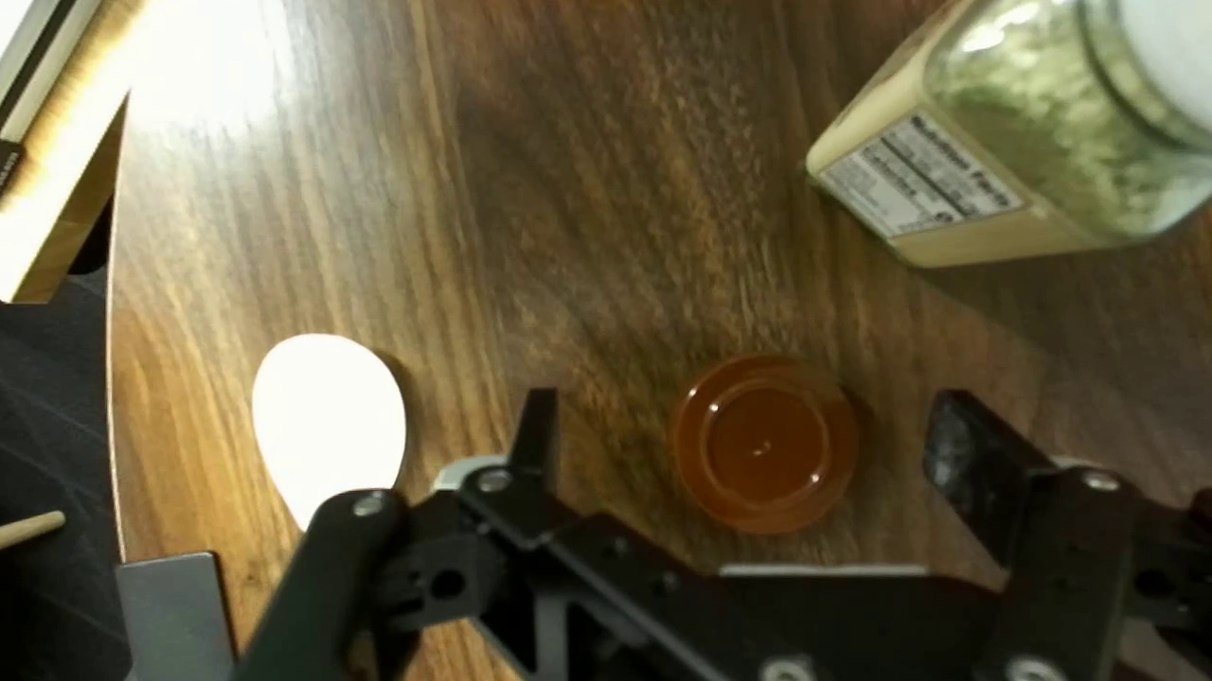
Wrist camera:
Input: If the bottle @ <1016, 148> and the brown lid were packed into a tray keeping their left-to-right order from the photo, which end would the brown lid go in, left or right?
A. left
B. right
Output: A.
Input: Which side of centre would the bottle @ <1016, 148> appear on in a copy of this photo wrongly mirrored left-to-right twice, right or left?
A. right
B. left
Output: A.
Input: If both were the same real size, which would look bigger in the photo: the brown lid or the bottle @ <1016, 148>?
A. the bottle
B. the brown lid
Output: A.
